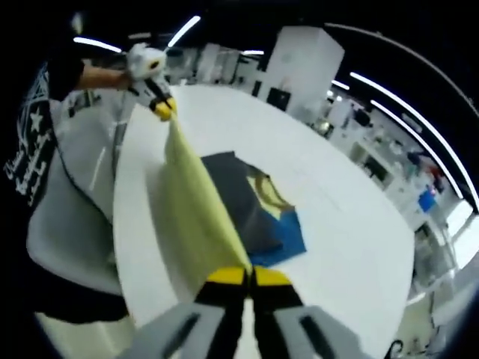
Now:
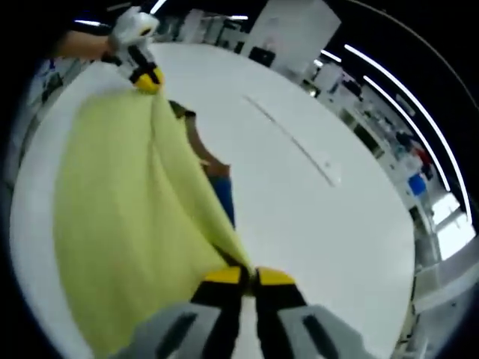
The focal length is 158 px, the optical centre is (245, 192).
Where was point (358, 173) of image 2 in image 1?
[360, 201]
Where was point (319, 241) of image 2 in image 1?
[335, 236]
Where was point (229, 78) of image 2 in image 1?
[272, 139]
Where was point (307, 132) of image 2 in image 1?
[326, 178]
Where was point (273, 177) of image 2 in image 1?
[311, 208]
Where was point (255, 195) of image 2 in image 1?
[305, 216]
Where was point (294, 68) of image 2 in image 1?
[309, 106]
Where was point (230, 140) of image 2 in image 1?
[289, 190]
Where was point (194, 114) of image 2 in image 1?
[269, 174]
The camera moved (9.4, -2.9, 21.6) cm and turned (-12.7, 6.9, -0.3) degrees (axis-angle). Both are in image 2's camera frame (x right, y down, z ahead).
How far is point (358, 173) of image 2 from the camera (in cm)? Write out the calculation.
Match in image 1: (360, 201)
Lens distortion: too large to triangulate
Depth ≈ 35.1 cm
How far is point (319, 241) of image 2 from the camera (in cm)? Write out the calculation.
Match in image 1: (335, 236)
Lens distortion: too large to triangulate
Depth ≈ 17.2 cm
